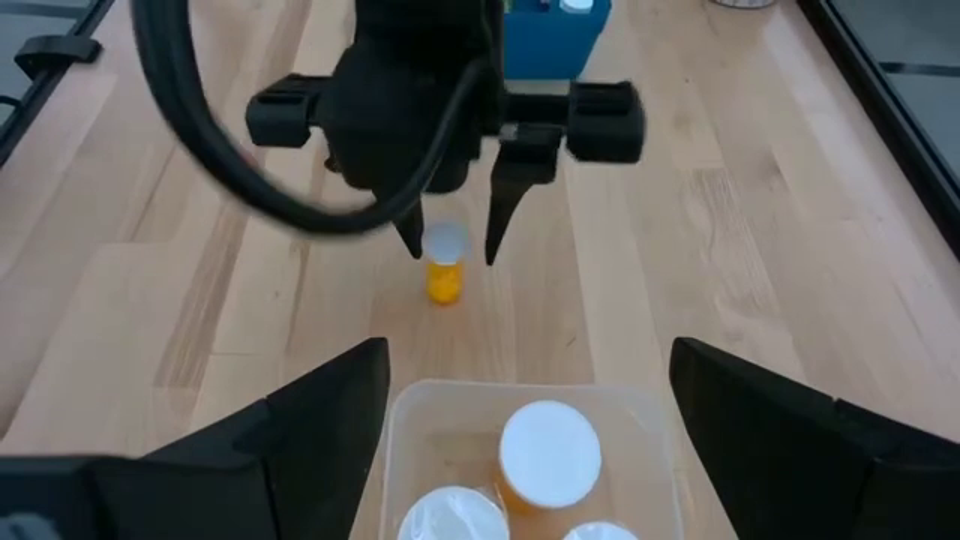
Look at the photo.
In camera coordinates, the round white cap located at column 551, row 459 has a depth of 21 cm.
The true width of the round white cap located at column 551, row 459 is 4 cm.
Comparing the blue bin with the pale amber medicine bottle located at column 444, row 237, the nearer to the camera is the pale amber medicine bottle.
